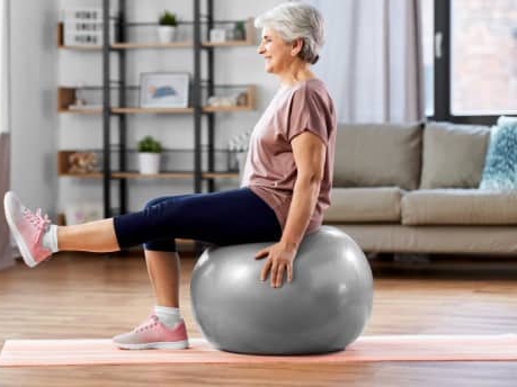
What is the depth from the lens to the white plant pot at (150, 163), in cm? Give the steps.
Edges: (138, 163), (160, 163)
Physical span across the view ~ 13.5 cm
Span in pixels = 160 - 138 = 22 px
Focal length ~ 1110 px
Depth = focal length * physical span / span in pixels = 1110 * 13.5 / 22 = 681.1 cm
